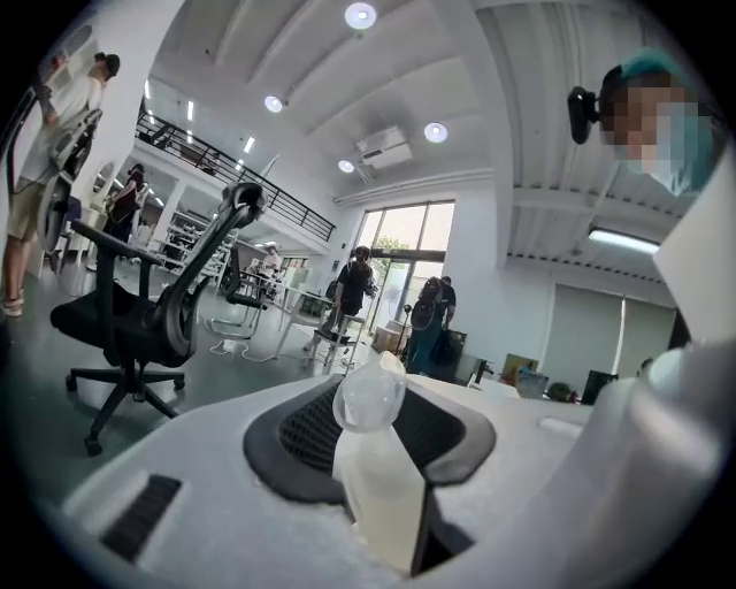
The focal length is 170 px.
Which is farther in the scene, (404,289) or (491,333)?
(404,289)

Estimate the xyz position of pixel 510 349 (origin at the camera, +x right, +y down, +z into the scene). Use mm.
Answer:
(2734, 1085, 2708)

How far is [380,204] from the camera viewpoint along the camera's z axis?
594.7 cm

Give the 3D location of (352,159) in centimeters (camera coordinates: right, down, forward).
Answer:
(-53.6, -470.1, 521.8)

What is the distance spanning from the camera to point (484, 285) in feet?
10.792

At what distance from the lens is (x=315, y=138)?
475.6cm

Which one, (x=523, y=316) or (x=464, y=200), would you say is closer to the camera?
(x=523, y=316)

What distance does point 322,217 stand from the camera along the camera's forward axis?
6329 mm

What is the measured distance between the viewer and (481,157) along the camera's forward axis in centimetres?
352.7

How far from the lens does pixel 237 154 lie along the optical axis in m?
3.798

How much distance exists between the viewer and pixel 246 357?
139.5 cm

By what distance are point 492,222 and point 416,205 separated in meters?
2.527

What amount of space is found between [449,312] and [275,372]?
2.471 metres

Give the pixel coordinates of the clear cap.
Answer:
[368,397]

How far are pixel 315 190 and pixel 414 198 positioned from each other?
12.190ft

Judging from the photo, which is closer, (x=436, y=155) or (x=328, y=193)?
(x=436, y=155)

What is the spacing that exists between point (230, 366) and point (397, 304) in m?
4.080

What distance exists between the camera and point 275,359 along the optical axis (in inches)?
63.38
